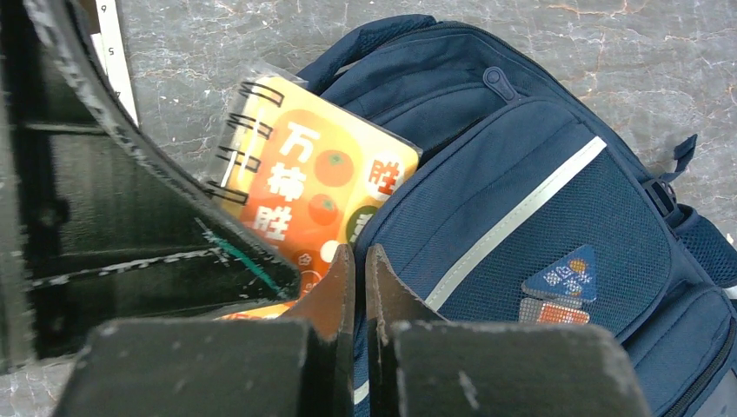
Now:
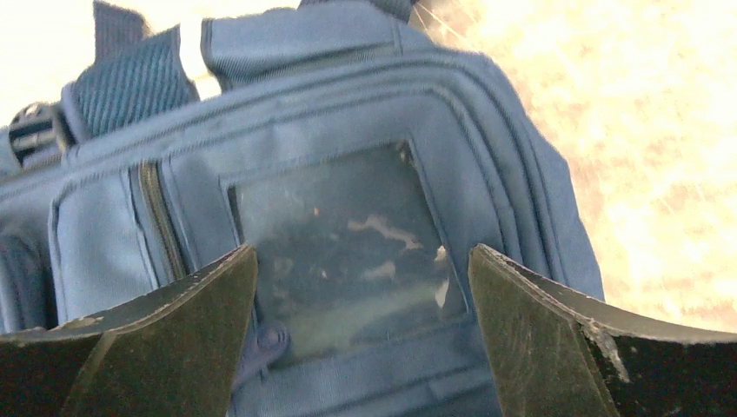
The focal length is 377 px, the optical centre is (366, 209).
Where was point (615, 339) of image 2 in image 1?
on the gripper
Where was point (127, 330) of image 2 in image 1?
on the gripper
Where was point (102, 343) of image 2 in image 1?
on the gripper
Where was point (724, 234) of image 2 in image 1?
out of view
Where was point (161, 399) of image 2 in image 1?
on the gripper
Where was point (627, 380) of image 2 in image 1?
on the gripper
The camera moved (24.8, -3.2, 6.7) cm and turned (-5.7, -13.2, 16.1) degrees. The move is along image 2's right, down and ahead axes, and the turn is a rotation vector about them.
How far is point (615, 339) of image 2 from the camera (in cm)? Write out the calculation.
Same point in image 1: it moves with the camera, so can't triangulate
Estimated depth ≈ 6.2 cm
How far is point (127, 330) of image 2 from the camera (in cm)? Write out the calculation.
Same point in image 1: it moves with the camera, so can't triangulate
Estimated depth ≈ 6.8 cm
